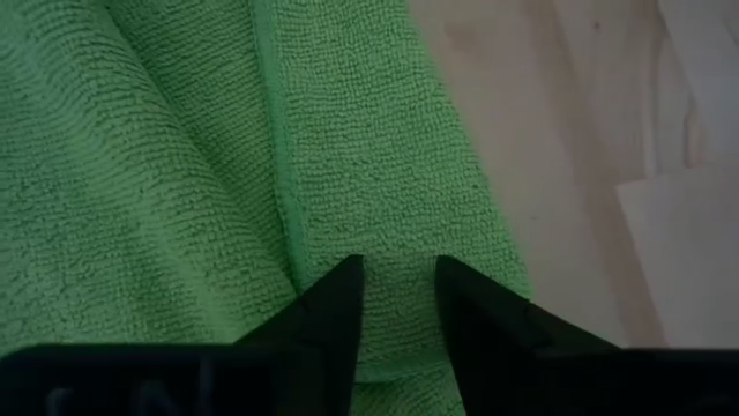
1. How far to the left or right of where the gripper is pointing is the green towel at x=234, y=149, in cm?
Left 5.3 cm
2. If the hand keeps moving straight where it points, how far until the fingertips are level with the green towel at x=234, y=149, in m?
0.020 m
